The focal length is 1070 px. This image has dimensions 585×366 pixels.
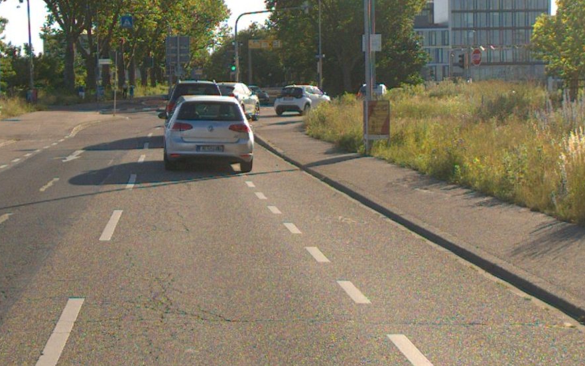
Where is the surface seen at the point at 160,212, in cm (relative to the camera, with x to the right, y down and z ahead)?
(-176, 38, 1422)

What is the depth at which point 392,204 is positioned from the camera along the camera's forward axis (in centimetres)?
1545

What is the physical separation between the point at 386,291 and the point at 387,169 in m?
12.9

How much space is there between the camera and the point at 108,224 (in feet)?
42.0

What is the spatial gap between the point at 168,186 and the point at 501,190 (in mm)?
5628

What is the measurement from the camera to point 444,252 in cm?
1135

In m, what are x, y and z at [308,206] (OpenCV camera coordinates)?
(0.22, 0.32, 15.40)

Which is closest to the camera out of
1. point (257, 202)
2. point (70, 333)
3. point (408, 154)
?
point (70, 333)

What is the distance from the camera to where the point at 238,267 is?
975 centimetres

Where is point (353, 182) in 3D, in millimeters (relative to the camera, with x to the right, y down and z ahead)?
(1061, -17, 18952)

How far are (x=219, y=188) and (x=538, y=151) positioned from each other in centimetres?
536

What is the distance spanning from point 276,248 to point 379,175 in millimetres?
9206

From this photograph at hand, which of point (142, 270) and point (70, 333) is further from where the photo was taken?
point (142, 270)

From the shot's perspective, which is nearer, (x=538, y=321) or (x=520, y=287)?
(x=538, y=321)

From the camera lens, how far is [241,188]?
17871 mm

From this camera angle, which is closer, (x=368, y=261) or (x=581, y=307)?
(x=581, y=307)

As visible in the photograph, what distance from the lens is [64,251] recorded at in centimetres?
1057

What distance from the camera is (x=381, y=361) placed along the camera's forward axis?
256 inches

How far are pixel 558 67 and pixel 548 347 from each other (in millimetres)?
34284

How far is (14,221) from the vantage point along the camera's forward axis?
13.3 meters

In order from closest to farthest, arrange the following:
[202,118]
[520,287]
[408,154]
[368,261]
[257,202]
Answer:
[520,287], [368,261], [257,202], [202,118], [408,154]

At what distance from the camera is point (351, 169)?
22.3 meters

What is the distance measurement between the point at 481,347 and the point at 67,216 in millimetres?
7775
